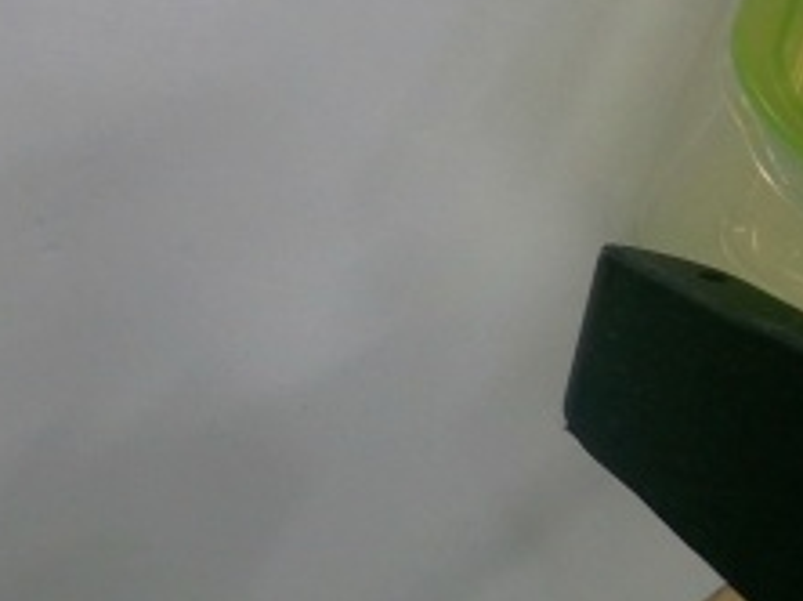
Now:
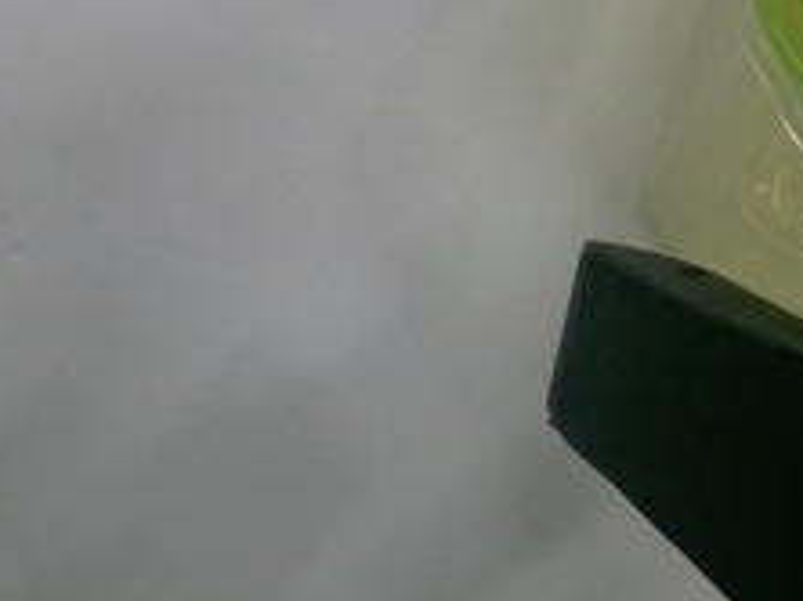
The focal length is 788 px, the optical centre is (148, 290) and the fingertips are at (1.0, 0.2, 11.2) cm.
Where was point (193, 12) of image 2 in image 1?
[223, 44]
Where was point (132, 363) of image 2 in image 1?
[146, 363]
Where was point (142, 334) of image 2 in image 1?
[158, 336]
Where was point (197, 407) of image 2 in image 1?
[206, 405]
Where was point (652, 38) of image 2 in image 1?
[642, 86]
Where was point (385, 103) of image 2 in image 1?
[395, 135]
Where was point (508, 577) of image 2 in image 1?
[495, 575]
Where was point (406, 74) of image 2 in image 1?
[416, 110]
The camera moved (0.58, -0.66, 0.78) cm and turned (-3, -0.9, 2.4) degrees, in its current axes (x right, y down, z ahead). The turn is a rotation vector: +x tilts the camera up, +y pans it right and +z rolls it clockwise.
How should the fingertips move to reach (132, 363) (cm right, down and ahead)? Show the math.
Match in image 1: (146, 363)
Lens distortion: small
With the camera's turn undone = (146, 363) rotated by (3, 0.9, -2.4) degrees = (161, 321)
Parallax in y = 321 - 363 = -42 px
Pixels from centre = 321 - 290 = 31 px
Depth = (focal length * move down - pixels from centre * move ahead) / parallax = (788 * (-0.66) - 31 * 0.78) / (-42) = (-520.08 - 24.18) / (-42) = -544.26 / (-42) = 13.0 cm
Right of the camera = (x - centre x) * depth / focal length = (132 - 148) * 13.0 / 788 = -0.3 cm
Down from the camera = (y - centre y) * depth / focal length = (363 - 290) * 13.0 / 788 = 1.2 cm
Offset = (right, down, depth) - fingertips = (-0.3, 1.2, 13.0) - (1.0, 0.2, 11.2) = (-1.3, 1.0, 1.8) cm
Between the fingers? maybe
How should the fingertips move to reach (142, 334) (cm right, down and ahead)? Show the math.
Match in image 1: (158, 336)
Lens distortion: small
With the camera's turn undone = (158, 336) rotated by (3, 0.9, -2.4) degrees = (171, 294)
Parallax in y = 294 - 334 = -40 px
Pixels from centre = 294 - 290 = 4 px
Depth = (focal length * move down - pixels from centre * move ahead) / parallax = (788 * (-0.66) - 4 * 0.78) / (-40) = (-520.08 - 3.12) / (-40) = -523.2 / (-40) = 13.1 cm
Right of the camera = (x - centre x) * depth / focal length = (142 - 148) * 13.1 / 788 = -0.1 cm
Down from the camera = (y - centre y) * depth / focal length = (334 - 290) * 13.1 / 788 = 0.7 cm
Offset = (right, down, depth) - fingertips = (-0.1, 0.7, 13.1) - (1.0, 0.2, 11.2) = (-1.1, 0.5, 1.9) cm
Between the fingers? no
